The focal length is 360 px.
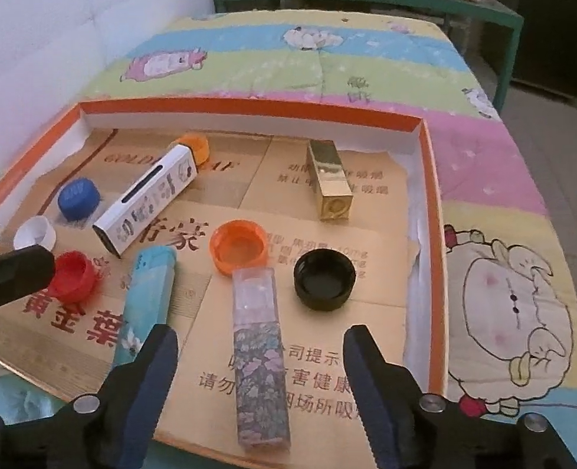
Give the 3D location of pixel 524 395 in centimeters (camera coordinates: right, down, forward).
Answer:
(11.7, 7.8, 13.8)

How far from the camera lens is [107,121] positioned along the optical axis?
0.291 meters

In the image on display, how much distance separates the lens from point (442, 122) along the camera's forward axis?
29.6 centimetres

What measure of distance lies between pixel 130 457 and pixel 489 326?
0.567 ft

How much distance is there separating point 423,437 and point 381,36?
525 mm

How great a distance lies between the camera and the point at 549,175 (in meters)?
1.081

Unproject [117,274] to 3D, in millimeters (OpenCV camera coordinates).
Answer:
(-96, 23, 189)

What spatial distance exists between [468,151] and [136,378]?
0.928ft

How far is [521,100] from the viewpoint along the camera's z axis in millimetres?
1472

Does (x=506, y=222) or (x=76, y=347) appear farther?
(x=506, y=222)

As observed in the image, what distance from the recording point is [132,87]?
37.0cm

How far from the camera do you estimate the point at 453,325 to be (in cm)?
16.8

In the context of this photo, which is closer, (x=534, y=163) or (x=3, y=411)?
(x=3, y=411)

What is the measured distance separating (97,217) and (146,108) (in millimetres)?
113

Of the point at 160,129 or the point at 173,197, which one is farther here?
the point at 160,129

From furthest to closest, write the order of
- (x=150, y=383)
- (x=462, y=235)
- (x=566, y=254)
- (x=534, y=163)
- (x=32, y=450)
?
(x=534, y=163) → (x=566, y=254) → (x=462, y=235) → (x=150, y=383) → (x=32, y=450)

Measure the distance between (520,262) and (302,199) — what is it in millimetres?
144

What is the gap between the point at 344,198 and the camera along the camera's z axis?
20.2 cm

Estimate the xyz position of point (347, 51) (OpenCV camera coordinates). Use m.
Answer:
(0.078, -0.229, 0.415)

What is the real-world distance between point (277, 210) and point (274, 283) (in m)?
0.062

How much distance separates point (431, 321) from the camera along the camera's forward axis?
14.9 cm

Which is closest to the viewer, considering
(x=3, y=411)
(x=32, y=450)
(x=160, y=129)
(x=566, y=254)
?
(x=32, y=450)

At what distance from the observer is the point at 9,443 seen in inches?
2.07
